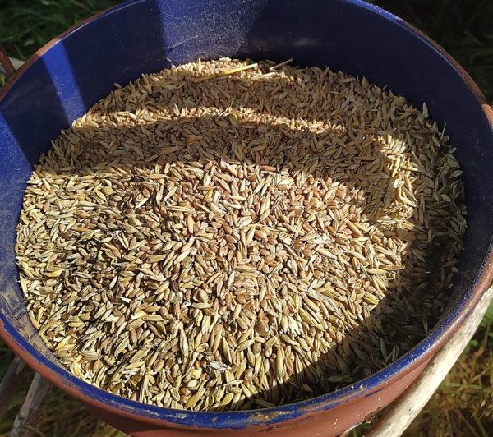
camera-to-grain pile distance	15.9 in
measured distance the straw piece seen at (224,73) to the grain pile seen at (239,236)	5.0 in
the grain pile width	8.7 in
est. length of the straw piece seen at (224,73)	1.5 in
